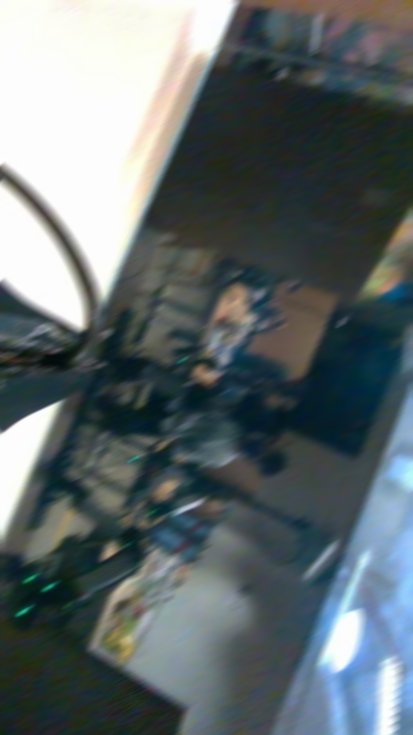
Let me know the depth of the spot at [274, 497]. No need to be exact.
about 59 cm
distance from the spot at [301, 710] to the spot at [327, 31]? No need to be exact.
about 104 cm
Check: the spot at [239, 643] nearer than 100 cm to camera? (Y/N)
Y
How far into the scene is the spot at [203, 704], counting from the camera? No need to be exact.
about 55 cm
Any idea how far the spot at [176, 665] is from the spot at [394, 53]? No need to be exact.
about 102 cm
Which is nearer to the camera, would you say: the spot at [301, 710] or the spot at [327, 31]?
the spot at [301, 710]
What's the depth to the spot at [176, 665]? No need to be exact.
about 57 cm
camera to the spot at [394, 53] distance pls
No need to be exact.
about 59 cm
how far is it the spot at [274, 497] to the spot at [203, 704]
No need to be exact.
about 32 cm
